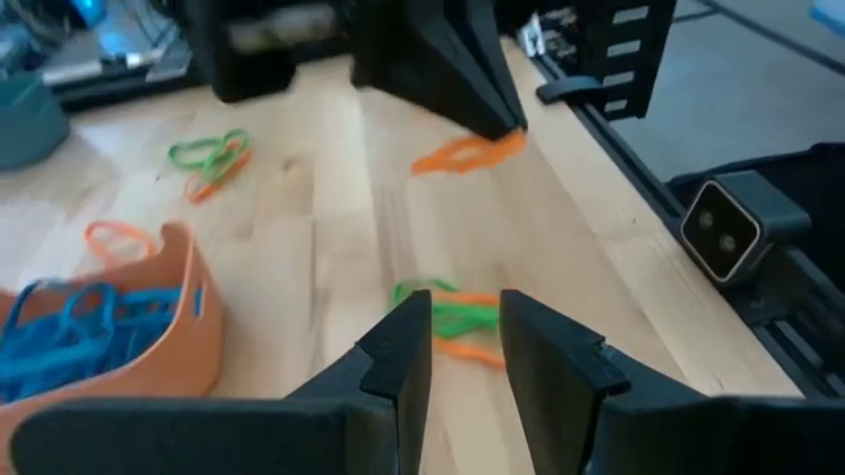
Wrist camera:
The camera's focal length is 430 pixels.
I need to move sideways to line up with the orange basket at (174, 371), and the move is 13 cm left.
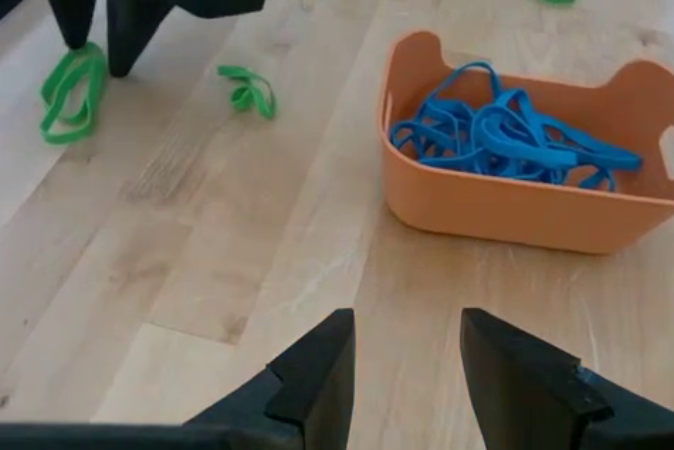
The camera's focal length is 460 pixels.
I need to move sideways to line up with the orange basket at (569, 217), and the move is 8 cm right.
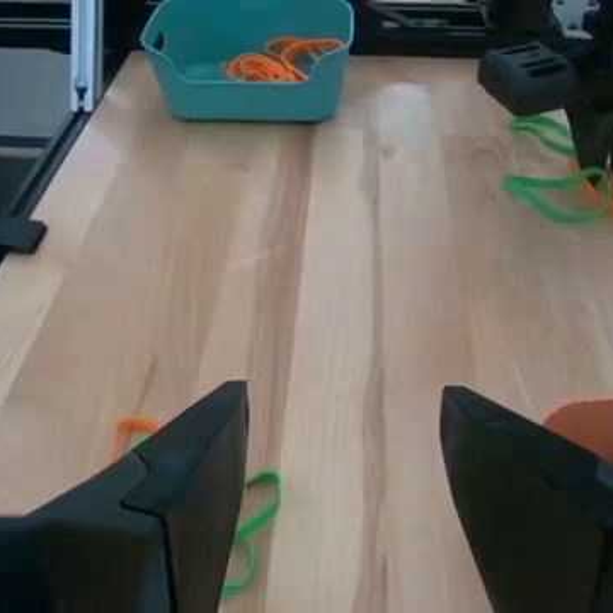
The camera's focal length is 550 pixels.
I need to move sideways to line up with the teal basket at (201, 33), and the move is 9 cm left.
